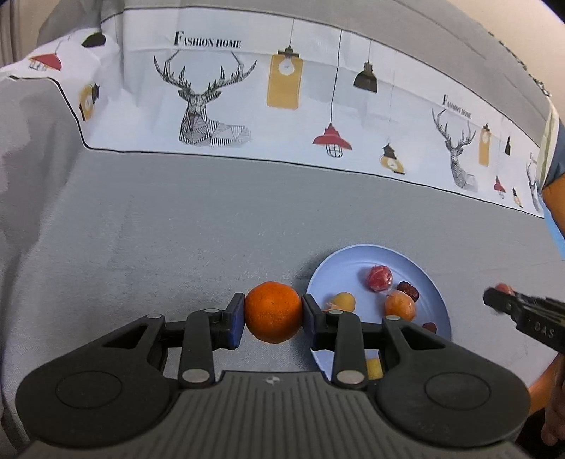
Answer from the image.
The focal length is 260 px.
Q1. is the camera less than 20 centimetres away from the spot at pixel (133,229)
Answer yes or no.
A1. No

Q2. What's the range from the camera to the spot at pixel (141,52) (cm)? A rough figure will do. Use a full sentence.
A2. Seen from the camera, the spot at pixel (141,52) lies at a depth of 35 centimetres.

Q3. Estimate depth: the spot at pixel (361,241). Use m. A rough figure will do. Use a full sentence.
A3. The estimated depth of the spot at pixel (361,241) from the camera is 0.35 metres.

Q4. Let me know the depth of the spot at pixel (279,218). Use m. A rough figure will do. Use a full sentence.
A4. In this image, the depth of the spot at pixel (279,218) is roughly 0.34 metres.

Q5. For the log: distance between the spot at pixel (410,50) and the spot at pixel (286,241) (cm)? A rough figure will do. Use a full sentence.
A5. In the real scene, the spot at pixel (410,50) and the spot at pixel (286,241) are separated by 52 centimetres, point to point.

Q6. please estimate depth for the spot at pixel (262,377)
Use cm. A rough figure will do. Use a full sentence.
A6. From the lens, the spot at pixel (262,377) is about 6 centimetres away.

